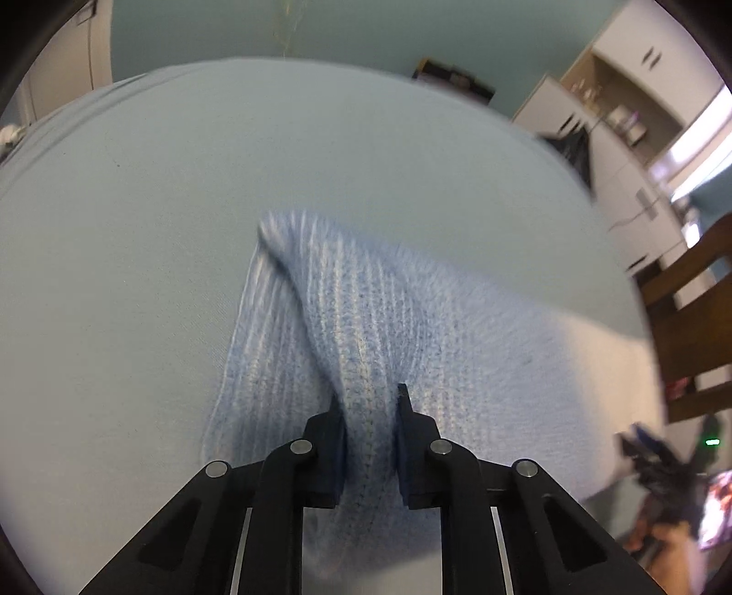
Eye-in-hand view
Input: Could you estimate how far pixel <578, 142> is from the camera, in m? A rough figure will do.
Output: 0.88 m.
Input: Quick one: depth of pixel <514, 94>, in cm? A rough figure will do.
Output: Its depth is about 118 cm.
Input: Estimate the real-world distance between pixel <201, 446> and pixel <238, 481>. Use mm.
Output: 60 mm or so.
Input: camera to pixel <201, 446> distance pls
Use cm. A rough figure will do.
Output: It's about 11 cm away.
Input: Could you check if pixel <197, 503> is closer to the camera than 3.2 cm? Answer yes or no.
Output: No.
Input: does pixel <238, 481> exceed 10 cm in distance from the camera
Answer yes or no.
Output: No.
